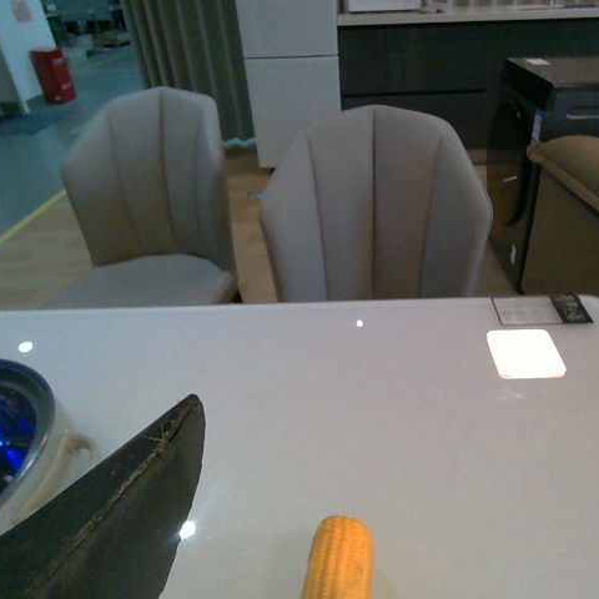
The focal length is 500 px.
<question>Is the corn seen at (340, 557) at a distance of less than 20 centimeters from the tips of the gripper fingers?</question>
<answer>No.</answer>
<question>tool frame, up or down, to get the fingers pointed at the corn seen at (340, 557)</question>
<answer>Down.</answer>
